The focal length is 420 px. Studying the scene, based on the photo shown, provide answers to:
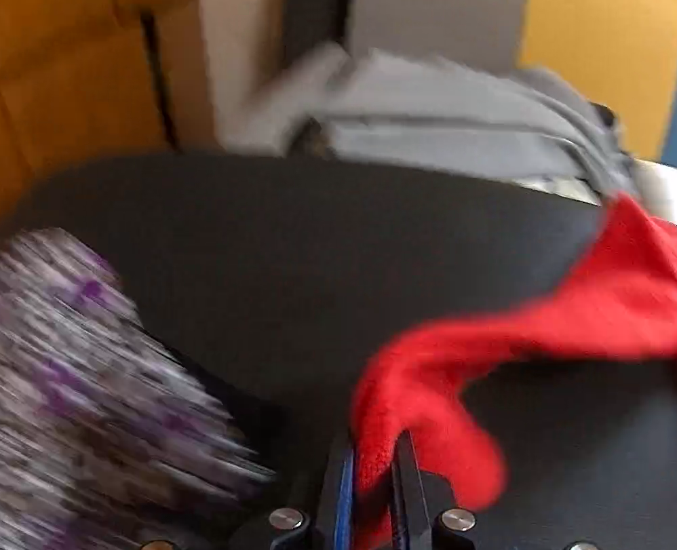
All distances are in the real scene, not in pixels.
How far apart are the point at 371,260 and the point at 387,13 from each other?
73.2cm

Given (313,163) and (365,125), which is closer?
(313,163)

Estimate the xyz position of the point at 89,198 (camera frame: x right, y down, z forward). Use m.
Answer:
(-0.292, -0.097, 0.424)

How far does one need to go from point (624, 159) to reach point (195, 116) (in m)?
1.154

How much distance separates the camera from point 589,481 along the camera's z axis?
0.187 metres

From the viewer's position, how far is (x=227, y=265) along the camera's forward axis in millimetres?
326

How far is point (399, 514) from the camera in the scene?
3.00 inches

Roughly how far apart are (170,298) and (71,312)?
0.349 feet

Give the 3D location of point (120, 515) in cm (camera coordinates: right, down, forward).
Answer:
(-10.6, 10.8, 15.3)

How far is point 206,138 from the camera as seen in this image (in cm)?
128.7

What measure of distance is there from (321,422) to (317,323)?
73 millimetres

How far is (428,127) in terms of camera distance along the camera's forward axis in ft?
2.017

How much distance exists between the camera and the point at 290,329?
0.909 feet

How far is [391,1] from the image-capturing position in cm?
76.5

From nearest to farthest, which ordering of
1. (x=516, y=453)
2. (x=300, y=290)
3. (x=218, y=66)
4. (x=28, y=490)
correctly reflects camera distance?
1. (x=28, y=490)
2. (x=516, y=453)
3. (x=300, y=290)
4. (x=218, y=66)

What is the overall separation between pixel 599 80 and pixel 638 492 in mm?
852

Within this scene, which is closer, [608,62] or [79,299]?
[79,299]

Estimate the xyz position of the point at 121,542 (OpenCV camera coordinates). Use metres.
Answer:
(-0.104, 0.119, 0.145)

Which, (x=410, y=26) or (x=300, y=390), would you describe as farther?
(x=410, y=26)

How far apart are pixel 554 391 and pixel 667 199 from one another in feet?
2.102

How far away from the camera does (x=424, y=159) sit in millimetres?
606

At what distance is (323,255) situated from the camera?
32.9 cm

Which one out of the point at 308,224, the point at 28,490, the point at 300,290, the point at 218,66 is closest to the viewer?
the point at 28,490
